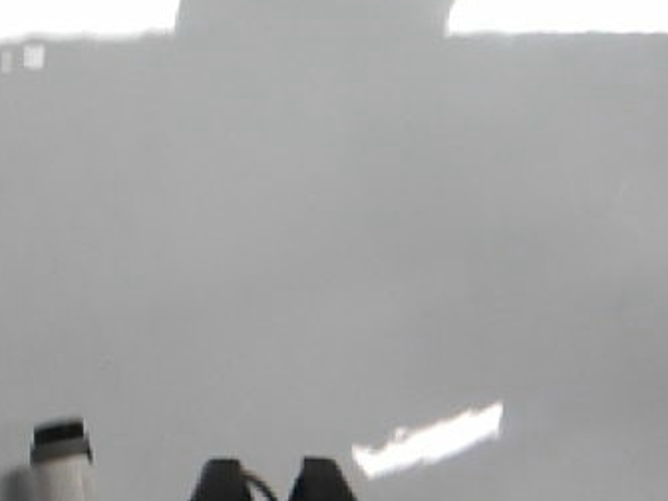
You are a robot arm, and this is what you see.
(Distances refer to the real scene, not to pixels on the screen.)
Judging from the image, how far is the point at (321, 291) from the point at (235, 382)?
4.6 cm.
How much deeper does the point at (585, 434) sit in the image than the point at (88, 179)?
10.6 cm.
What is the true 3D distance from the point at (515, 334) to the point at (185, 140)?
15.3 cm.
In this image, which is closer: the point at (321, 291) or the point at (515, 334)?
The point at (321, 291).
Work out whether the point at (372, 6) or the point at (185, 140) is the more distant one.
The point at (372, 6).
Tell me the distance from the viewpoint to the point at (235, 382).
30.7 cm.
